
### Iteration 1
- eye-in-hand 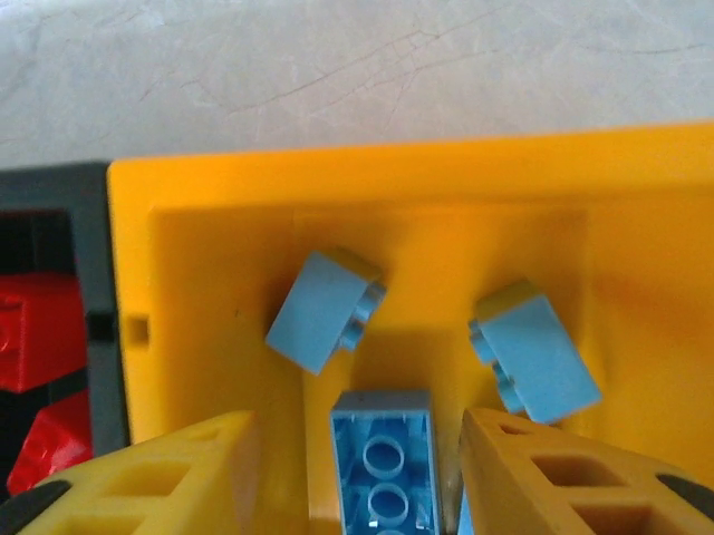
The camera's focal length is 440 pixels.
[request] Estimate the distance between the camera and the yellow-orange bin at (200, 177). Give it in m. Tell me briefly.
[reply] It's 0.082 m away.
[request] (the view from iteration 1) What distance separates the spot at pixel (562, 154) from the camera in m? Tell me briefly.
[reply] 0.068 m.

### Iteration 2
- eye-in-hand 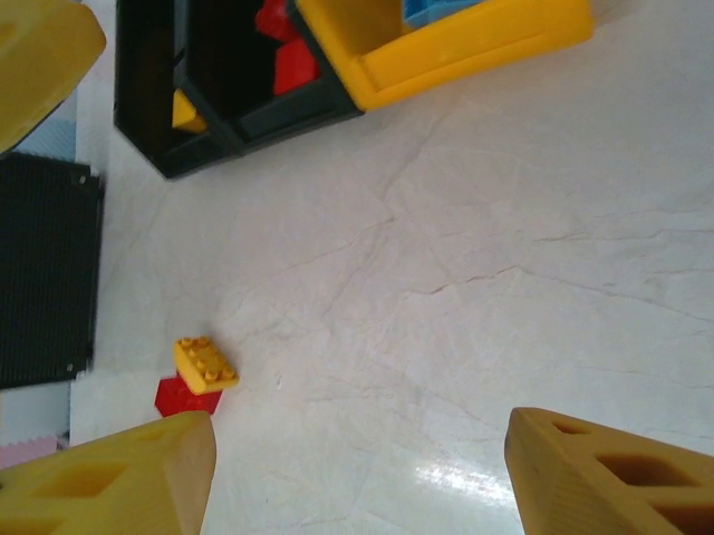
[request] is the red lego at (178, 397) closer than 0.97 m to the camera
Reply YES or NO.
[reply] YES
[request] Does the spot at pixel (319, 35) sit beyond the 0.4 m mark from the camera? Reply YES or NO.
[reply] NO
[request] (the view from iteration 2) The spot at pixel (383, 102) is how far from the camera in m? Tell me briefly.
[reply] Looks like 0.235 m.
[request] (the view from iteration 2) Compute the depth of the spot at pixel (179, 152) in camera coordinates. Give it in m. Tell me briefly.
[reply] I'd estimate 0.369 m.
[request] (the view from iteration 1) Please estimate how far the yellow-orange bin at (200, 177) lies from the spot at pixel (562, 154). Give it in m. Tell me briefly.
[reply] Roughly 0.063 m.
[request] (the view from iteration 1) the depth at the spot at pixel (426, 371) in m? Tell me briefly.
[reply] Roughly 0.153 m.
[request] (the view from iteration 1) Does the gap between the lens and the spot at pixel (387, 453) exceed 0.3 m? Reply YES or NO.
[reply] NO
